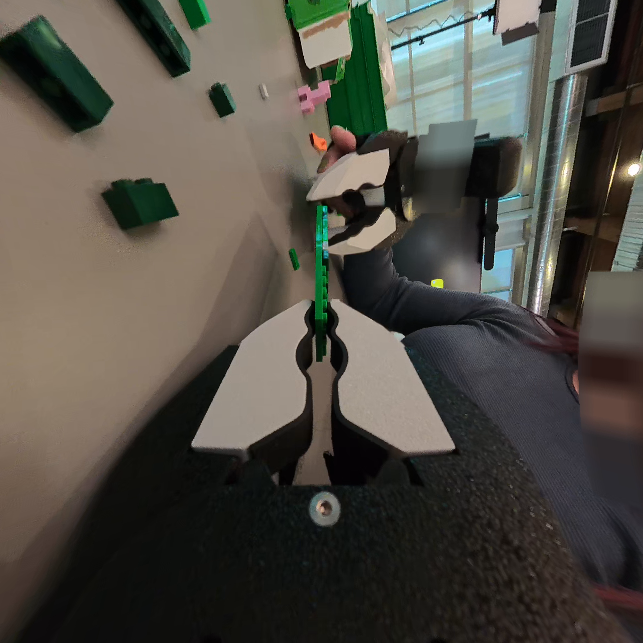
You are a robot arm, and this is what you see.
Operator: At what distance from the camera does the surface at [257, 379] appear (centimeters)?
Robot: Approx. 8.2 centimeters
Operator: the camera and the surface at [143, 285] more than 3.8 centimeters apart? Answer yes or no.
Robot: Yes
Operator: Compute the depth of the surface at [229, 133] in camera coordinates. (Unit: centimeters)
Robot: Approx. 14.4 centimeters
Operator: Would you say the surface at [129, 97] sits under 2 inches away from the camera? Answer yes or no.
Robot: No
